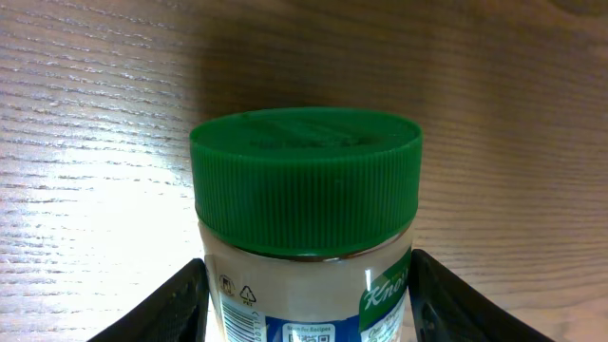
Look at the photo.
- How far left/right, up/down and in/out from the fingertips is the green lid (centimeters)?
- Right: 0.2 cm, then up: 4.4 cm, then back: 1.4 cm.
